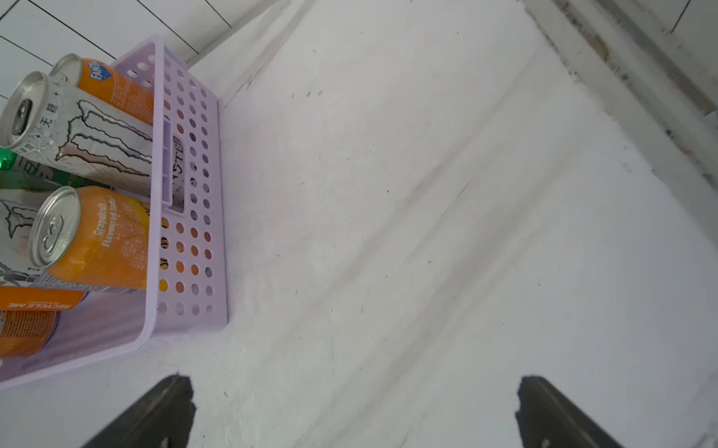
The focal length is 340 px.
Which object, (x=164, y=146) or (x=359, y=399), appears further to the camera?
(x=164, y=146)

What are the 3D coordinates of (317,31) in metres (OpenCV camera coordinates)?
(-0.043, -0.186, 0.338)

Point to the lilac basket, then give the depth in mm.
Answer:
(193,224), 283 mm

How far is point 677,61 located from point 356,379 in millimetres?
295

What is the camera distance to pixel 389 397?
22.9 centimetres

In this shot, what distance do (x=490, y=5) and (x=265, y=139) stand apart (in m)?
0.226

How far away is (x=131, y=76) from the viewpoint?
0.329 metres

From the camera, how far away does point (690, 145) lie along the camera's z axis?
203mm

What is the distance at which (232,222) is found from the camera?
319mm

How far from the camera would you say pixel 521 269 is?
0.216 m

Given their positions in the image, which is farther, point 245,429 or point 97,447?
point 245,429

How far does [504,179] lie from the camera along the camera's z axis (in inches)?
9.11

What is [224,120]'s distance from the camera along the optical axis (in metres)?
0.361

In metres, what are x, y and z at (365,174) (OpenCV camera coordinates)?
(0.005, -0.039, 0.274)

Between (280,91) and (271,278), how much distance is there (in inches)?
6.90

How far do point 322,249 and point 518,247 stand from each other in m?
0.142

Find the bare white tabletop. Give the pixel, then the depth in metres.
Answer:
(433, 224), 0.243 metres

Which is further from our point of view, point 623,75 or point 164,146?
point 164,146

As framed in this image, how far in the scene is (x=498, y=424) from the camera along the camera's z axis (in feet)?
0.667
